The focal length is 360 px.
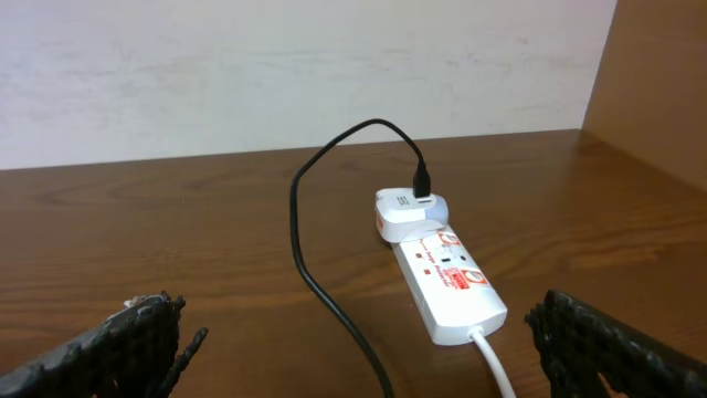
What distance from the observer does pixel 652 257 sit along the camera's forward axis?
0.365 m

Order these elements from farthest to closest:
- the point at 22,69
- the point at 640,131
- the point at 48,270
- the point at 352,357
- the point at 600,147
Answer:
1. the point at 600,147
2. the point at 640,131
3. the point at 22,69
4. the point at 48,270
5. the point at 352,357

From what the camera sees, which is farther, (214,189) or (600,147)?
(600,147)

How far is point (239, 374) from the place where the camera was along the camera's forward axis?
259 mm

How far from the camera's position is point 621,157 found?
0.571 metres

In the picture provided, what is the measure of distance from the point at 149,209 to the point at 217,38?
260 millimetres

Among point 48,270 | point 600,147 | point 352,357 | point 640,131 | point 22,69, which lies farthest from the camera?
point 600,147

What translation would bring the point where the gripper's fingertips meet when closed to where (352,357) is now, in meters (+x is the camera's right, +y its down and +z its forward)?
(0.002, 0.086, 0.174)

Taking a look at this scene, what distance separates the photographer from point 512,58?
598 mm

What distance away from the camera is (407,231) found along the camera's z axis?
34.4 cm

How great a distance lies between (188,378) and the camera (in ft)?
0.843

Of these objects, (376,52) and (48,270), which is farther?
(376,52)

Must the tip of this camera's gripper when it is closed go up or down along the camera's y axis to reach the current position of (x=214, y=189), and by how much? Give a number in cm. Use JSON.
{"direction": "up", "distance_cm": 4.6}

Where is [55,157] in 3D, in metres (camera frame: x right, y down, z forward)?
(-0.464, -0.063, 0.559)

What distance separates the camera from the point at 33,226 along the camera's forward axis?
1.410 ft

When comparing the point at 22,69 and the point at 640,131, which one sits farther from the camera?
the point at 640,131

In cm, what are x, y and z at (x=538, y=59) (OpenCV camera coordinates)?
(32.1, -23.5, 60.6)

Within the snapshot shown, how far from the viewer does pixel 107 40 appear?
494mm

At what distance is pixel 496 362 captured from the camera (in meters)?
0.248

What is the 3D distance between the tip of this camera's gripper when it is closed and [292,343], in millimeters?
207

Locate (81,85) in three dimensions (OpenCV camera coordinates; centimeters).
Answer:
(-39.1, -16.2, 51.6)

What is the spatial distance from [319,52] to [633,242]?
474mm

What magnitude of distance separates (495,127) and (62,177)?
72.0cm

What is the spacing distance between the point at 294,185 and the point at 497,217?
267 millimetres

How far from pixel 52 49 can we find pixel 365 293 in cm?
53.9

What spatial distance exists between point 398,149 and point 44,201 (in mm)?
513

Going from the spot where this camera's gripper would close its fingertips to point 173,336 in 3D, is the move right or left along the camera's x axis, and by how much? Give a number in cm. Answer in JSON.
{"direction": "left", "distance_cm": 4.6}
